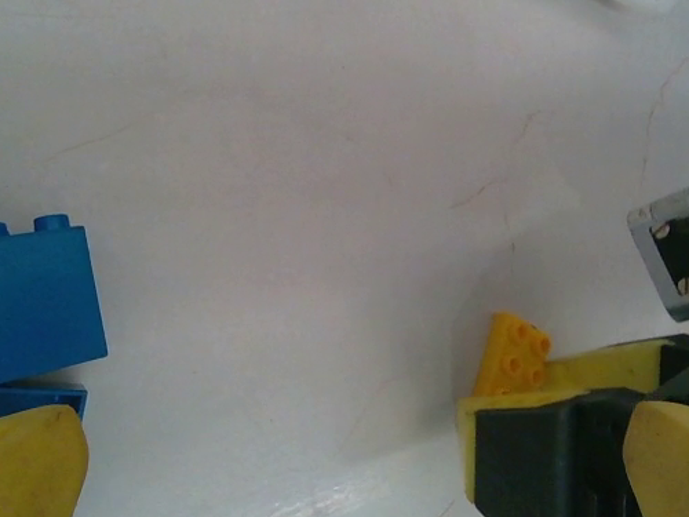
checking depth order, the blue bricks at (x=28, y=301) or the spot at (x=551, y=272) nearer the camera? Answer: blue bricks at (x=28, y=301)
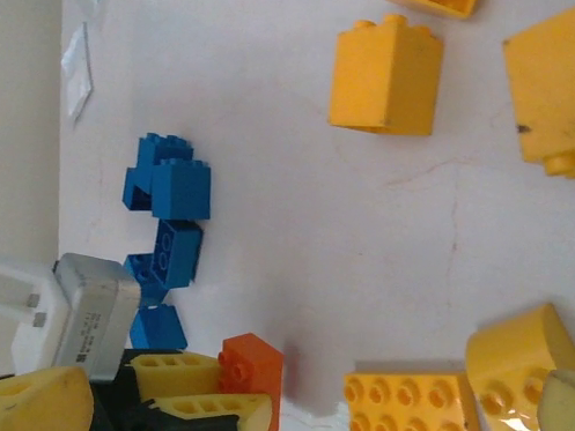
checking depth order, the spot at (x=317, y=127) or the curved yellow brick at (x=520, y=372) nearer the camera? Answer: curved yellow brick at (x=520, y=372)
